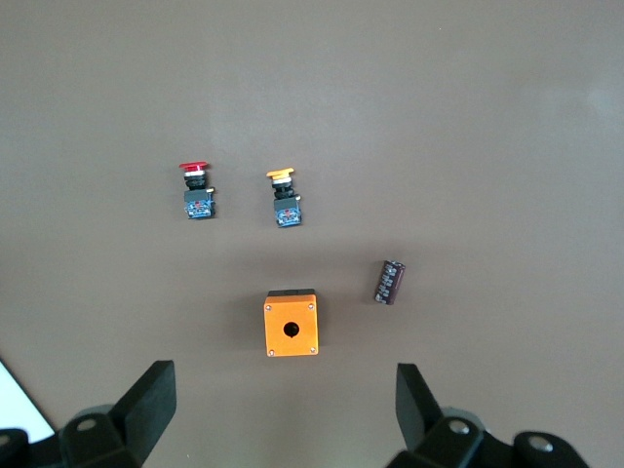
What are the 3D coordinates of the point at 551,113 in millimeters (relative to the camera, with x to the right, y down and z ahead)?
(343, -177, 541)

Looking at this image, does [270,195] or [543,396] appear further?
[543,396]

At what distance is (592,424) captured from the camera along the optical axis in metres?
0.62

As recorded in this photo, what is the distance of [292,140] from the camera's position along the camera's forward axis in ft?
1.77

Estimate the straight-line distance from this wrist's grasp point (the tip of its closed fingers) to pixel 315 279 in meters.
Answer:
0.41

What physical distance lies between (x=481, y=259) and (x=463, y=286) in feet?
0.16

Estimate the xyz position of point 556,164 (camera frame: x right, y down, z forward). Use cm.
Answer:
(35.7, -10.5, 55.2)

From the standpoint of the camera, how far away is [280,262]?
0.57 meters

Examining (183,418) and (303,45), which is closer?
(303,45)

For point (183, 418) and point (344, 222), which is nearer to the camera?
point (344, 222)

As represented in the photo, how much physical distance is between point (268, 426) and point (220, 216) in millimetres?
348

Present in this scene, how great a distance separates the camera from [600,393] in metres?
0.61

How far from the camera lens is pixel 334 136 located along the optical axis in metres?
0.54

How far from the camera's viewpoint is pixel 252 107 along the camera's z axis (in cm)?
53.2

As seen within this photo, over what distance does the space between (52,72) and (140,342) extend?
410 millimetres

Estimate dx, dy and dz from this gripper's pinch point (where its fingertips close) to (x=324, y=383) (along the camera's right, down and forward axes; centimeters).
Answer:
(2.6, 17.6, 43.6)

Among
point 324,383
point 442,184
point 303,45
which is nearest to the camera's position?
point 303,45

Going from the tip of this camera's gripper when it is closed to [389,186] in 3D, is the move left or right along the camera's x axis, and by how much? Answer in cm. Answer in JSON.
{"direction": "right", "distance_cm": 12.1}

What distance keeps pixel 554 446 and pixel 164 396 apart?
4.94 inches

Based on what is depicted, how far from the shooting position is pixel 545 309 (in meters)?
0.59

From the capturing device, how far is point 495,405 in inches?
24.06

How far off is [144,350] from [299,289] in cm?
26.2

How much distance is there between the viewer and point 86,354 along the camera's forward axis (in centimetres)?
58.5

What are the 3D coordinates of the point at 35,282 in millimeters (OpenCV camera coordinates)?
(-422, 71, 565)

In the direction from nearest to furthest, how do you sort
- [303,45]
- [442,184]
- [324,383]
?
[303,45], [442,184], [324,383]

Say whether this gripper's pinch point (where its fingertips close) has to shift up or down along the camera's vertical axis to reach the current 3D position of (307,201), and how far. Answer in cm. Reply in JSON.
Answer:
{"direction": "up", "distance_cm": 11.0}

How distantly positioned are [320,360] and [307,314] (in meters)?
0.12
